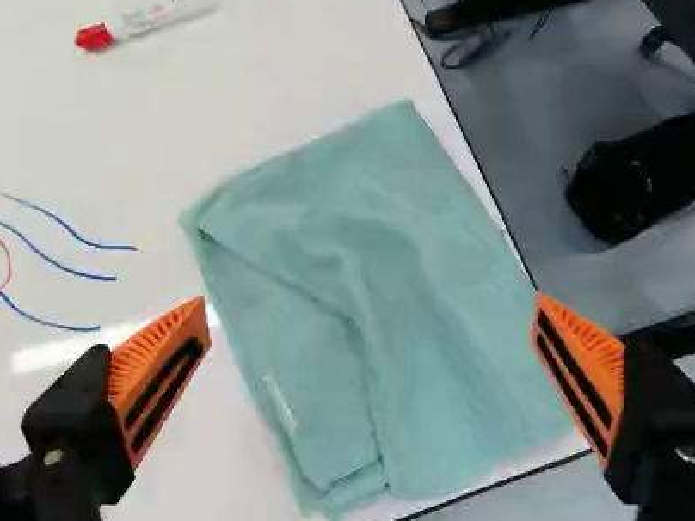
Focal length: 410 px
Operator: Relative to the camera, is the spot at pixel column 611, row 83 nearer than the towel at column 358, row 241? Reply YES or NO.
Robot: NO
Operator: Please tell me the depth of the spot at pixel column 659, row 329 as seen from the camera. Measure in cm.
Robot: ~96.9 cm
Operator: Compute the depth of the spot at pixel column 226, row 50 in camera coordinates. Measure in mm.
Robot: ~352 mm
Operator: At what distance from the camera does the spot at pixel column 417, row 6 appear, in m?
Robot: ~1.368 m
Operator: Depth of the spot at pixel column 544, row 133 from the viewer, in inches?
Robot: ~47.3 in
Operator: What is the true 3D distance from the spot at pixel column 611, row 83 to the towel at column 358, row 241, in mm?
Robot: ~1403 mm
